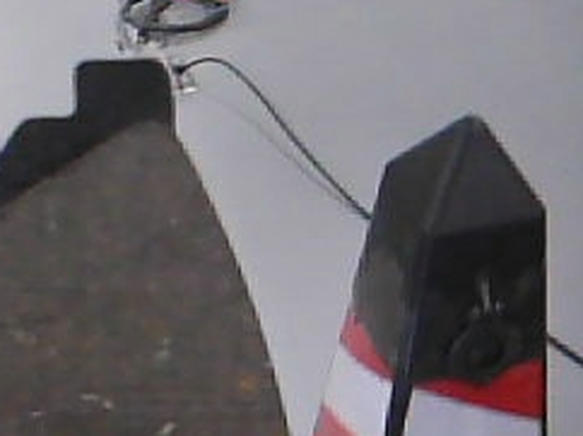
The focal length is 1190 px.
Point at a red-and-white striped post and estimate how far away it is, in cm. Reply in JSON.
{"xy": [430, 417], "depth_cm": 85.9}
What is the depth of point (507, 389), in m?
0.856
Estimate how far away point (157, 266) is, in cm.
13.6
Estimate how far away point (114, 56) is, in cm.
214.5
